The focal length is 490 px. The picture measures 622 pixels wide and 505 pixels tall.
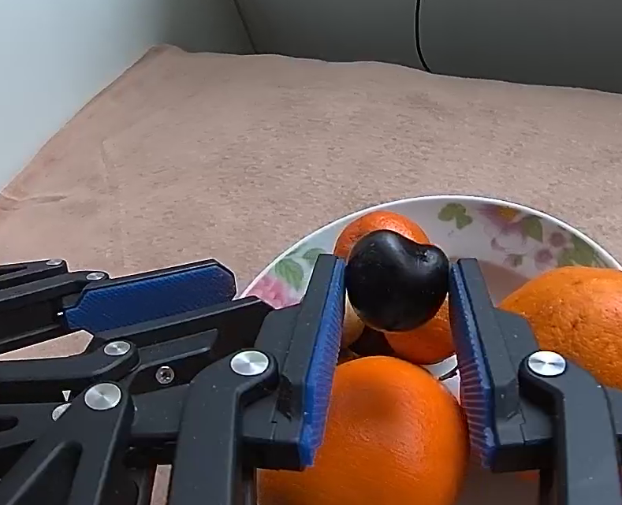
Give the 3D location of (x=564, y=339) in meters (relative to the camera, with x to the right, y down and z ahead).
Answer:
(0.065, 0.026, 0.116)

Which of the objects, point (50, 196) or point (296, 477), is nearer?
point (296, 477)

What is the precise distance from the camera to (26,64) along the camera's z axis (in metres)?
0.38

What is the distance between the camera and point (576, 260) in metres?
0.18

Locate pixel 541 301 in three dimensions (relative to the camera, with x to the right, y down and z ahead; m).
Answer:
(0.066, 0.017, 0.131)

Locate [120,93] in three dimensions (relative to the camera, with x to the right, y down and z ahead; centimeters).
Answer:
(-20.0, -15.1, 45.1)

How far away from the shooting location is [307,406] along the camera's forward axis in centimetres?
8.0

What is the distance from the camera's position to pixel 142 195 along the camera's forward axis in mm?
339

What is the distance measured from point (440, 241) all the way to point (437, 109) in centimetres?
12.2

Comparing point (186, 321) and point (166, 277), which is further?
point (166, 277)

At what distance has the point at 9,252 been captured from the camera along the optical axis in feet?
1.16

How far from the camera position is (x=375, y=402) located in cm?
13.8

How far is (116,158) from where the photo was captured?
1.254 feet

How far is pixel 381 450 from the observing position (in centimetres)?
12.6

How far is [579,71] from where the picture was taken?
1.225 ft

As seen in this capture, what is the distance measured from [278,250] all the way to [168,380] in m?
0.15

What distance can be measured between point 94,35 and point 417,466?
1.576ft

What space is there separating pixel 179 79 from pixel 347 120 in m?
0.20

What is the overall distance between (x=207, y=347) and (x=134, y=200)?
24.3cm

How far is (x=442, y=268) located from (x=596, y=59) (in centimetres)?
36.6

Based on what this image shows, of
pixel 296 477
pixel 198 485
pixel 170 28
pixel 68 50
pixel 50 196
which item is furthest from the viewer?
pixel 170 28

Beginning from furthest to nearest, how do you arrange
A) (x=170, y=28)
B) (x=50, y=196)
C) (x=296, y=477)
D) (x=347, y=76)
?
(x=170, y=28)
(x=50, y=196)
(x=347, y=76)
(x=296, y=477)
